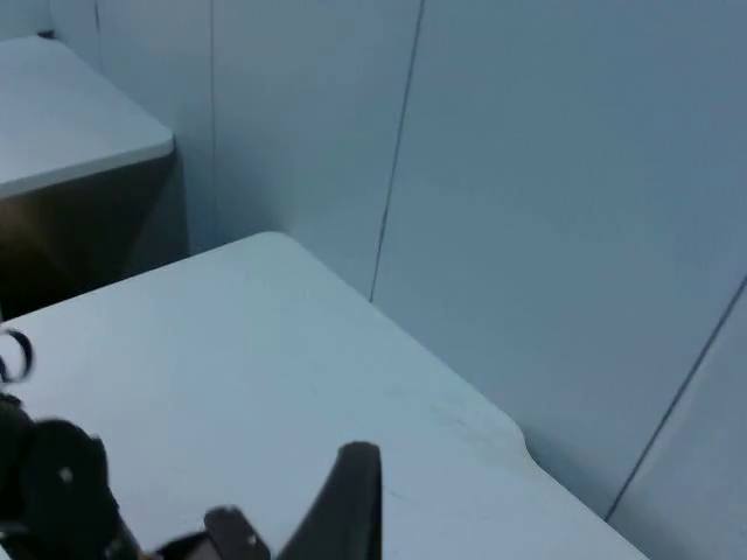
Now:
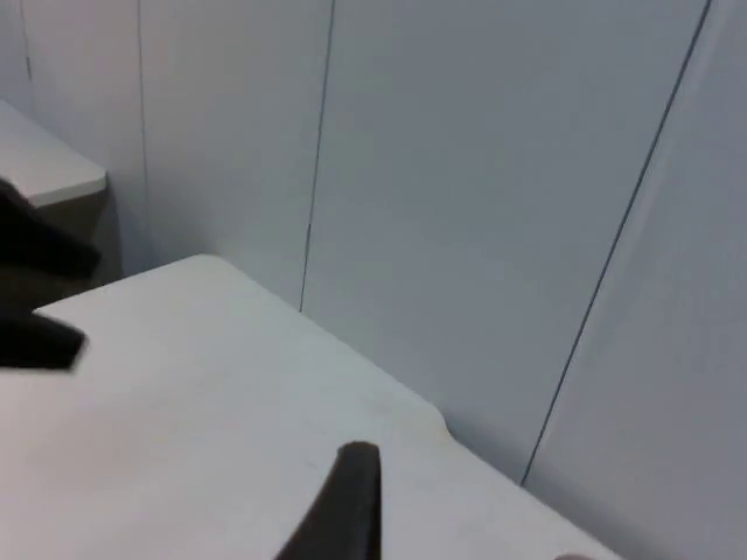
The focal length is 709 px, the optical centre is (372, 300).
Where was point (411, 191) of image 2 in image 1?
[505, 188]
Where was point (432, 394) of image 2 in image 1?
[511, 409]
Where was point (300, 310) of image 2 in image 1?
[370, 300]
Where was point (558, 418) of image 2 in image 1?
[659, 456]
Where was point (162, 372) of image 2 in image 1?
[223, 365]
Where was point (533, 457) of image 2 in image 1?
[623, 493]
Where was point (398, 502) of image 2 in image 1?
[470, 533]
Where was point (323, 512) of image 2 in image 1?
on the gripper
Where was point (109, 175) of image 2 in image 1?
[176, 138]
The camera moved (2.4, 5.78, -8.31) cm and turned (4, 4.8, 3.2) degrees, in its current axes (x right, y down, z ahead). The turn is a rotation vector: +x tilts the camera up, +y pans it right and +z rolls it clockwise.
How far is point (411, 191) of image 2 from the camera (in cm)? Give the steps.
Same point in image 1: (505, 188)
Lens distortion: small
Without the rotation = (505, 188) rotated by (-4, -4.8, -3.2) degrees = (439, 234)
Shift in y = 234 − 191 = 43 px
Pixels from centre = 234 − 300 = -66 px
Depth = (focal length × move down − pixels from centre × move ahead) / shift = (709 × 5.78 − (-66) × (-8.31)) / 43 = (4098.02 − 548.46) / 43 = 3549.56 / 43 = 82.5 cm
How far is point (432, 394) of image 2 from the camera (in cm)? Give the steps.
Same point in image 1: (511, 409)
Lens distortion: small
Without the rotation = (511, 409) rotated by (-4, -4.8, -3.2) degrees = (459, 452)
Shift in y = 452 − 394 = 58 px
Pixels from centre = 452 − 300 = 152 px
Depth = (focal length × move down − pixels from centre × move ahead) / shift = (709 × 5.78 − 152 × (-8.31)) / 58 = (4098.02 − (-1263.12)) / 58 = 5361.14 / 58 = 92.4 cm
